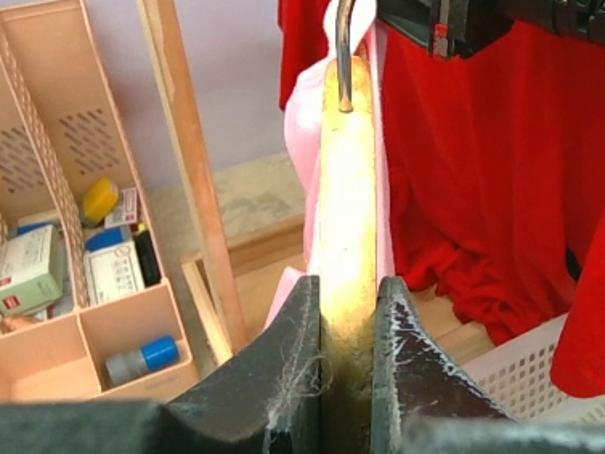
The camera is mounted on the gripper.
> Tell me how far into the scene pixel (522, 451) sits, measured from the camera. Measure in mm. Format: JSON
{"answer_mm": 31}
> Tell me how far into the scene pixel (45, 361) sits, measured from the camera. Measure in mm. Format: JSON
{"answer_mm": 630}
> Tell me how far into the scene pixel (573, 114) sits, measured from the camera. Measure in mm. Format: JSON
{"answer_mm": 377}
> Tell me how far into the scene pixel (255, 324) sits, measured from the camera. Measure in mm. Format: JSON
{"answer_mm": 680}
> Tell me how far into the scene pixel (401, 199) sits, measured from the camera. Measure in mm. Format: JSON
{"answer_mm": 718}
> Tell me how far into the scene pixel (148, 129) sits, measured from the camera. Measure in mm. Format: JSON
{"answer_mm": 815}
